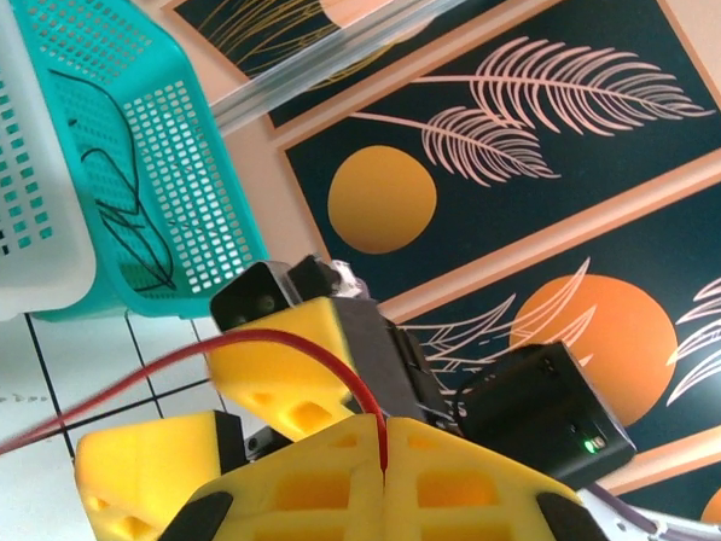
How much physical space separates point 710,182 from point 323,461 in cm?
78.6

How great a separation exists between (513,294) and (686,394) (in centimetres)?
27.3

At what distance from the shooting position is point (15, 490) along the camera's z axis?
0.301 meters

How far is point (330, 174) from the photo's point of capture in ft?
2.641

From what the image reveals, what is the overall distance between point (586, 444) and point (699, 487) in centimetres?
62.8

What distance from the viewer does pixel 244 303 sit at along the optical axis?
232 millimetres

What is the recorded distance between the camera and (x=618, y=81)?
693 millimetres

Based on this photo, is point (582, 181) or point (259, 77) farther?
point (259, 77)

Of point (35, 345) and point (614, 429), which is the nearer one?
point (614, 429)

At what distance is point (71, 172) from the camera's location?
31.0 centimetres

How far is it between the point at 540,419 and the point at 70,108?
54.1cm

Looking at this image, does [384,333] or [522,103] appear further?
[522,103]

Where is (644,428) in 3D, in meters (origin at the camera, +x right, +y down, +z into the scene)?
(0.408, 0.226, 0.674)

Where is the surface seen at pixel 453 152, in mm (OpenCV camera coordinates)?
(148, -187, 755)

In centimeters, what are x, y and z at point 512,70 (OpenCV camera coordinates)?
(23.7, -31.1, 73.3)

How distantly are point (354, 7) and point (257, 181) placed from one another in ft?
1.049

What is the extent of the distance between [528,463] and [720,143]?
2.211ft

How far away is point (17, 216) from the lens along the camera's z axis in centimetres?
29.4

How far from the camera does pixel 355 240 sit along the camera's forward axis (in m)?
0.790

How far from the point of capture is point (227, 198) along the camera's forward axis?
0.562m

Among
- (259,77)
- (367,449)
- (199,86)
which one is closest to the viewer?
(367,449)

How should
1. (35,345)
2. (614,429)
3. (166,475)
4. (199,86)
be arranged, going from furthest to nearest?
1. (199,86)
2. (35,345)
3. (614,429)
4. (166,475)

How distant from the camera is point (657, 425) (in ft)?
2.198
